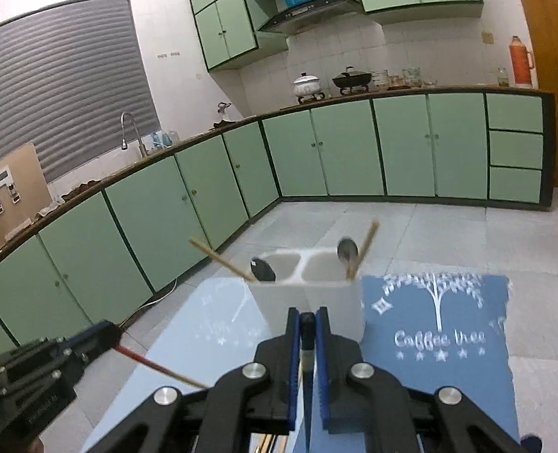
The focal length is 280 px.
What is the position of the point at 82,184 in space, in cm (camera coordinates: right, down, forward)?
(-111.8, -25.5, 131.3)

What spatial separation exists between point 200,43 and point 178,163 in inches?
59.95

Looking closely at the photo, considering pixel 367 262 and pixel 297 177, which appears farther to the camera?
pixel 297 177

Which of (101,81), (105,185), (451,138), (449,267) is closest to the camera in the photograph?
(449,267)

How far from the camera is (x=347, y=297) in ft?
1.054

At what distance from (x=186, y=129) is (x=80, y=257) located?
1.468 m

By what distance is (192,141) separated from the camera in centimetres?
171.1

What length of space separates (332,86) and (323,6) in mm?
805

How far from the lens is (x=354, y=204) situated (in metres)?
2.053

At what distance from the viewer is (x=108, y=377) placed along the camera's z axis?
108.5 centimetres

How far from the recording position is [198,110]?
7.705 ft

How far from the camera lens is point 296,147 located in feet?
7.066

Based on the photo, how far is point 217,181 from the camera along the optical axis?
6.213ft

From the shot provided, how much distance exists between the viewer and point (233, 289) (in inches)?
22.59

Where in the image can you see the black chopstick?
(307, 389)

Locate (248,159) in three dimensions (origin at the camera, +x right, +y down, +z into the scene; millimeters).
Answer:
(-244, -521, 2150)

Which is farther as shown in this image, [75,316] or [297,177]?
[297,177]

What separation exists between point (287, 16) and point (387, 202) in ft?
5.262
